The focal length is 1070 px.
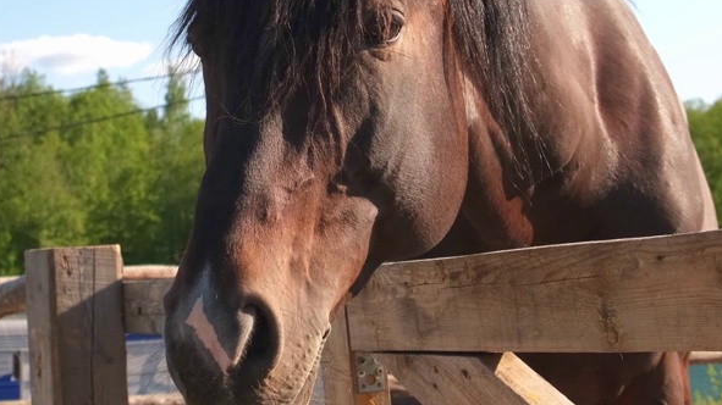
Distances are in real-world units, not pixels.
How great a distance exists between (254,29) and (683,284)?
2.71ft

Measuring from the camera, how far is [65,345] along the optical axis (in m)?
3.06

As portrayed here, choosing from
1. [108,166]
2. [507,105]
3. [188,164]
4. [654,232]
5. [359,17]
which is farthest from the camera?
[108,166]

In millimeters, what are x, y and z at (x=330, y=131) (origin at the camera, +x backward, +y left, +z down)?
(-1800, 52, -120)

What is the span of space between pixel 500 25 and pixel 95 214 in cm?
4394

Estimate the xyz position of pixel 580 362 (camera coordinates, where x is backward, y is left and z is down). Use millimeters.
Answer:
(-2760, -533, 390)

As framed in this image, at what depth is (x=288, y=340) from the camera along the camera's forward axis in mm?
1586

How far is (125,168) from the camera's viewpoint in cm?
4388

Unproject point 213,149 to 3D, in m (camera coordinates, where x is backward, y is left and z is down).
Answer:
(-1.89, 0.26, -0.09)

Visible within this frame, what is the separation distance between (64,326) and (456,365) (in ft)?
5.04

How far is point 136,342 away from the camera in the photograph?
52.3 ft

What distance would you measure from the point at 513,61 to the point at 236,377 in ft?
3.65

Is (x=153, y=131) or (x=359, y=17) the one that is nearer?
(x=359, y=17)

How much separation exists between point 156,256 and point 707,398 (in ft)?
111

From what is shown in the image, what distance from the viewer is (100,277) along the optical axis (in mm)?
3117

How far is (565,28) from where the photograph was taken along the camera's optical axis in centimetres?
282

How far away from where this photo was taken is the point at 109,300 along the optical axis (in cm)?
312

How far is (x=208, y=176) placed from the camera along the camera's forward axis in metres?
1.72

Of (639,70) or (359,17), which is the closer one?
(359,17)

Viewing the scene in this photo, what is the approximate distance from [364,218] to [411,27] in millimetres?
396

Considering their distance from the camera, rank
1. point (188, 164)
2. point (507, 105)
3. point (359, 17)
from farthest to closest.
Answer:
point (188, 164), point (507, 105), point (359, 17)

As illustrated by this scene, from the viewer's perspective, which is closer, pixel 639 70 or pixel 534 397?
pixel 534 397

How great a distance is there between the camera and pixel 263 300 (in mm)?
1522
